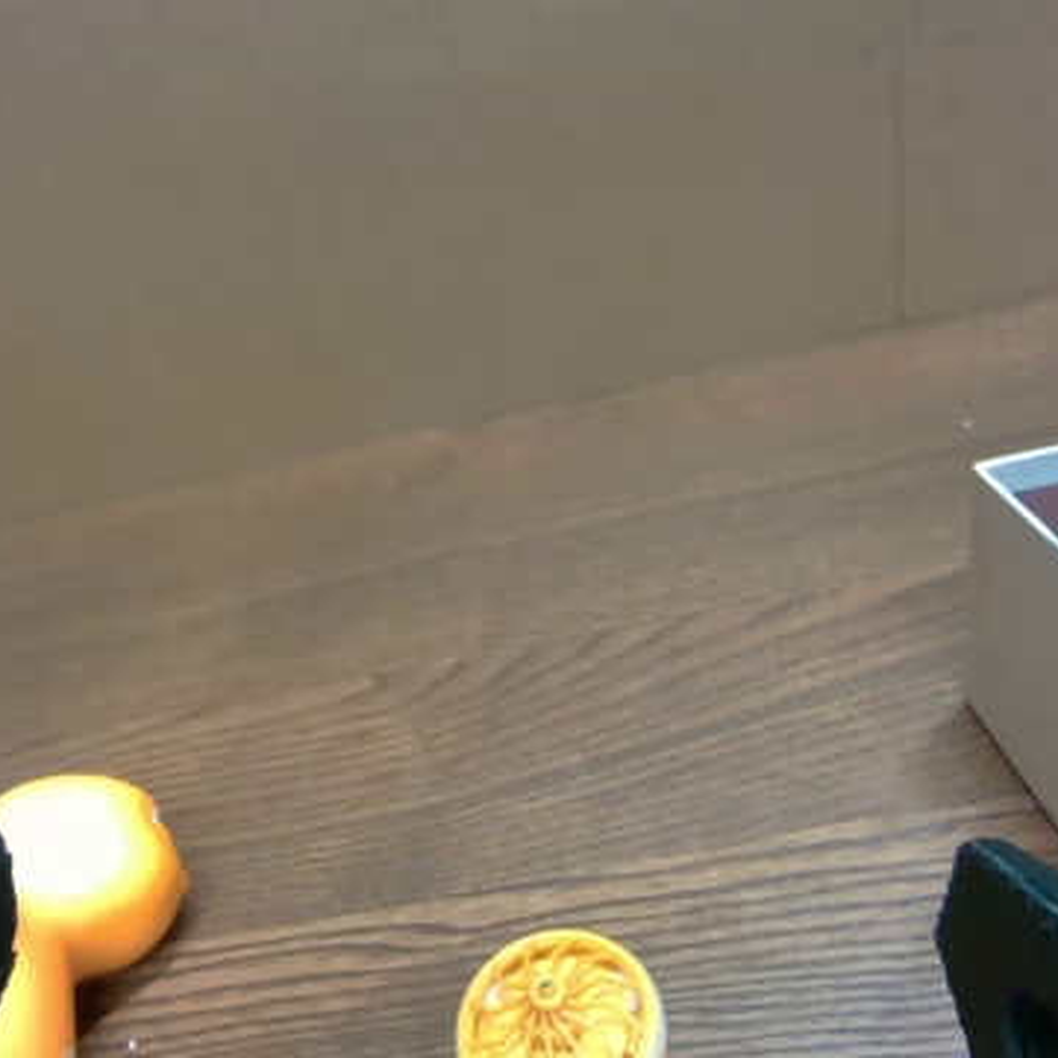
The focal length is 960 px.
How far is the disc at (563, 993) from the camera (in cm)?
24.1
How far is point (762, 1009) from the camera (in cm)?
24.7
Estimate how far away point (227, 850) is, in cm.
33.8
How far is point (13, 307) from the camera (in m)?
0.570
